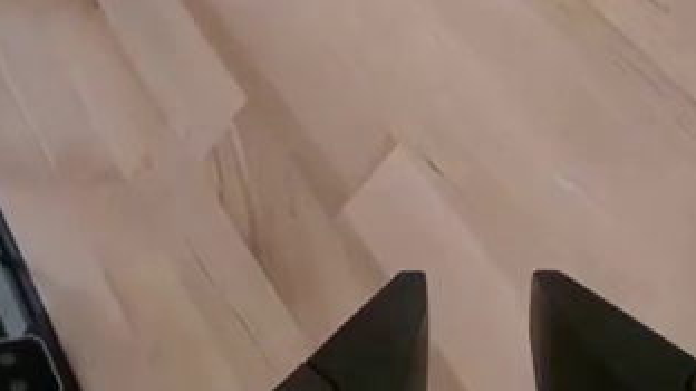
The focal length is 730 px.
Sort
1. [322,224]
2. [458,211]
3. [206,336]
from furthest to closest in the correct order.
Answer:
1. [206,336]
2. [322,224]
3. [458,211]

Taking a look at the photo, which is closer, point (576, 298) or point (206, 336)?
point (576, 298)

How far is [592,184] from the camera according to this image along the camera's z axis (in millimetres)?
262

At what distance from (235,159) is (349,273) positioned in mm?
88

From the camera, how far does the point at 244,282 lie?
0.356m

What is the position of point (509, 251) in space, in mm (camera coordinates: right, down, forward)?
(63, 22, 278)

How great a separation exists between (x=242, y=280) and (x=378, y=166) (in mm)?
94

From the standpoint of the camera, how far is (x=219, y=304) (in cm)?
36.5

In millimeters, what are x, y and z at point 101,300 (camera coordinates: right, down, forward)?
(-137, 59, 422)

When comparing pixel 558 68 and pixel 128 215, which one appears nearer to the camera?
pixel 558 68

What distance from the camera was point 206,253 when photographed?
0.373m

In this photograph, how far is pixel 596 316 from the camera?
0.087 metres

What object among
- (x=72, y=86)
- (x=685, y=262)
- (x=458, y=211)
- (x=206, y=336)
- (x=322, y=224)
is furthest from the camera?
(x=72, y=86)

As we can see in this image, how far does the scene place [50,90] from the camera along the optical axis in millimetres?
468

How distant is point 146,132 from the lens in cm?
40.6

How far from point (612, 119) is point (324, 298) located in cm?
14.7

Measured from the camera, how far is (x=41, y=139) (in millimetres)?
471

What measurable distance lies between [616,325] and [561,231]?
0.621ft

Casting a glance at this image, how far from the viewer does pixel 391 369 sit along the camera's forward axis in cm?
7.4

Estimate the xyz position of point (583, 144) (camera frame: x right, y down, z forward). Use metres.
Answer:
(0.088, -0.019, 0.263)

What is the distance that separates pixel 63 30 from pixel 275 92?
18.8cm

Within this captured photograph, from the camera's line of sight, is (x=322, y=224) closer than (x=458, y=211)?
No

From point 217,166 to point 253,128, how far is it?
2.9 centimetres
